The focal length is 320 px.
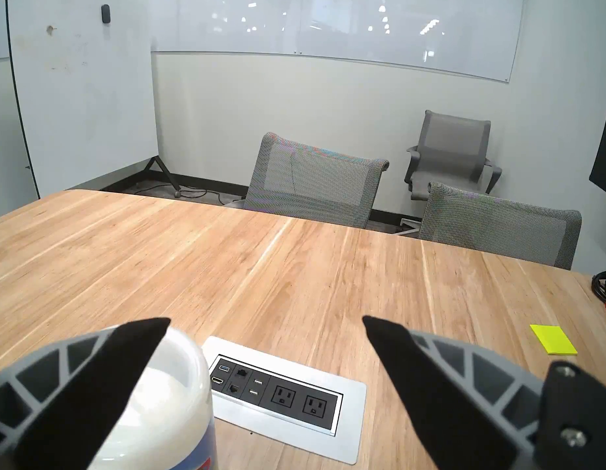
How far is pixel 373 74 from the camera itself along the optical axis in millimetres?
2252

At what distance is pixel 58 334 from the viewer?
0.43m

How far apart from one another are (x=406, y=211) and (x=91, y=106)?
247.7 centimetres

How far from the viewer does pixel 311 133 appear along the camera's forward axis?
253.9cm

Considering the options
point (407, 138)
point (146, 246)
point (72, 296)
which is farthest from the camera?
point (407, 138)

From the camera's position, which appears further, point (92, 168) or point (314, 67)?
point (314, 67)

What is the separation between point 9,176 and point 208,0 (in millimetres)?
1959

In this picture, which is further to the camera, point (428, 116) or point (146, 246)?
point (428, 116)

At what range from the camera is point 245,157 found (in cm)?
276.9

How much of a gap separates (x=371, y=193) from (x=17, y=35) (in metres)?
2.00

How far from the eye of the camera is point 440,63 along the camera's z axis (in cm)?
211.4

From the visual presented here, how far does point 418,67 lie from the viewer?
215.9 centimetres

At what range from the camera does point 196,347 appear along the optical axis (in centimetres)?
21.0

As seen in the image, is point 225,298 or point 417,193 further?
point 417,193

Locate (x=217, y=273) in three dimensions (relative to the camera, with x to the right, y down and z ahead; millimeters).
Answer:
(-172, 77, 637)

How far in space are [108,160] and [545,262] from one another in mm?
2641

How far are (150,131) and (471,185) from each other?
2576 mm

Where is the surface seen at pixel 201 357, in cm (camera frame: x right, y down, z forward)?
(-6.7, 8.2, 20.5)

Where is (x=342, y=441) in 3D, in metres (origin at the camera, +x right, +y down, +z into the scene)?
(0.052, 0.249, 0.367)

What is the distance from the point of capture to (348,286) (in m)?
0.65

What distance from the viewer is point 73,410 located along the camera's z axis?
0.196 ft

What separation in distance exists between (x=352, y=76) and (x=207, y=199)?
155.9cm

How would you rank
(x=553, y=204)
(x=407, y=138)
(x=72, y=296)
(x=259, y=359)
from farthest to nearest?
(x=407, y=138)
(x=553, y=204)
(x=72, y=296)
(x=259, y=359)
